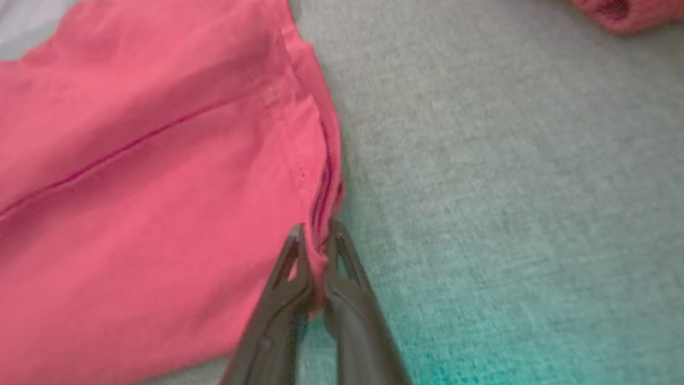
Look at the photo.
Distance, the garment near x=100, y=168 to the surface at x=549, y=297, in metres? 0.145 metres
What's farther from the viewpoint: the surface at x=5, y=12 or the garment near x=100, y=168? the surface at x=5, y=12
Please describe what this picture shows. A dark two-fingered gripper is holding the edge of a pinkish-red piece of fabric that lies on a grey-green textile surface, with part of another reddish item visible in the top right corner.
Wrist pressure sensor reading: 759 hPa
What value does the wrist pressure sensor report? 759 hPa
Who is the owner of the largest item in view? The photo cannot show that.
